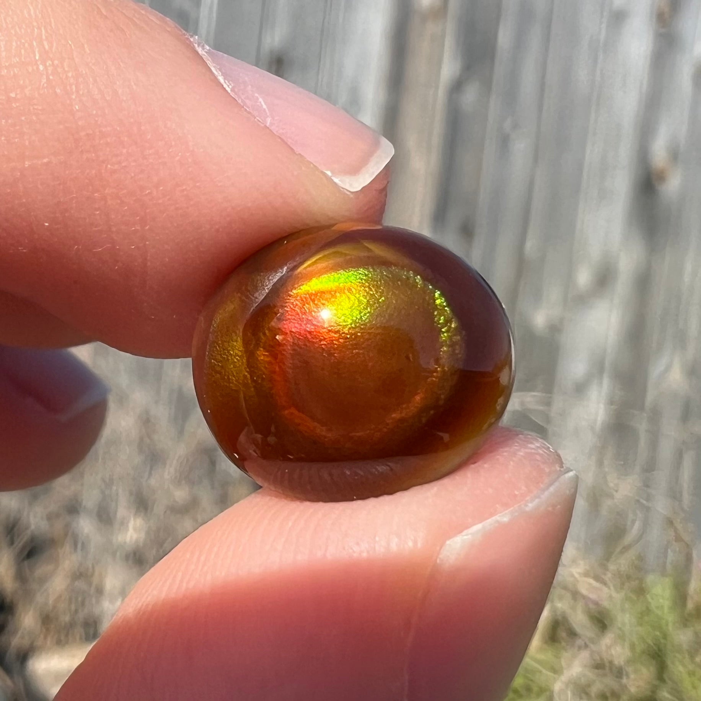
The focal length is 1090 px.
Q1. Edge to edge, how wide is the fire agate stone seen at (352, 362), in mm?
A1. 15 millimeters.

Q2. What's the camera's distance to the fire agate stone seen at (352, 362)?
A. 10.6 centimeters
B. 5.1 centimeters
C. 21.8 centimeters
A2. B.

